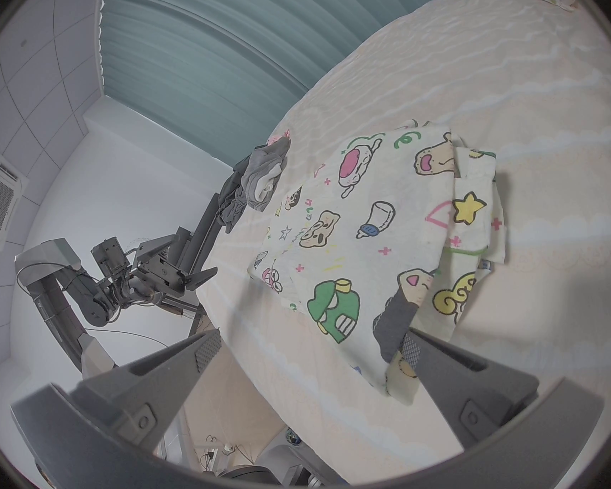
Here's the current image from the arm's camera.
<question>Is it point [328, 273] or point [190, 296] that's farther from the camera?</question>
<answer>point [190, 296]</answer>
<question>Am I right that point [326, 372] is closer to the camera than point [230, 348], or not? (yes/no)</question>
<answer>yes</answer>
<question>which one is more distant point [388, 221] or point [232, 145]</question>
<answer>point [232, 145]</answer>
